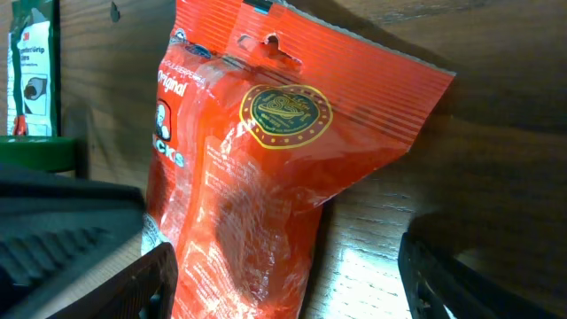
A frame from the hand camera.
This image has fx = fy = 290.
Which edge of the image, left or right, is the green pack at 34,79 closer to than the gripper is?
left
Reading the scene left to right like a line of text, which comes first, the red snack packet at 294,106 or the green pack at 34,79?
the green pack
